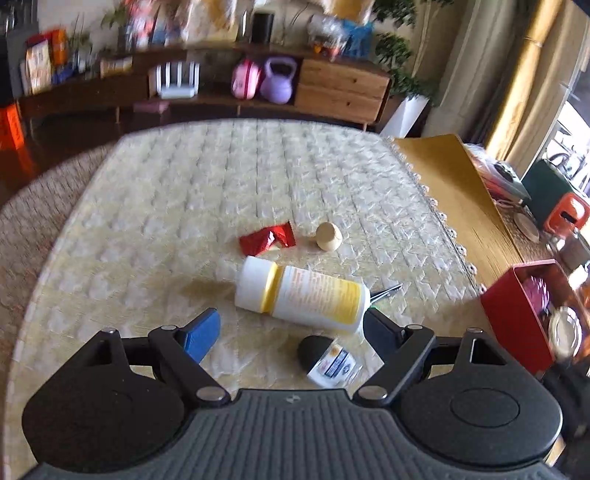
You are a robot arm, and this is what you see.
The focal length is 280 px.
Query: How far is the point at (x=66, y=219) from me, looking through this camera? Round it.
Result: roughly 26 centimeters
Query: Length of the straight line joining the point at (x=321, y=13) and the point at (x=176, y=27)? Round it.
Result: roughly 86 centimeters
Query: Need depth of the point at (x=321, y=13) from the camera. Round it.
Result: roughly 117 centimeters
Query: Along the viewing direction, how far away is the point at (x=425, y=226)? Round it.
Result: roughly 36 centimeters
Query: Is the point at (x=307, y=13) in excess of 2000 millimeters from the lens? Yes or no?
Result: no
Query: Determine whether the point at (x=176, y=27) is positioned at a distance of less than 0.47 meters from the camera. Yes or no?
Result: no
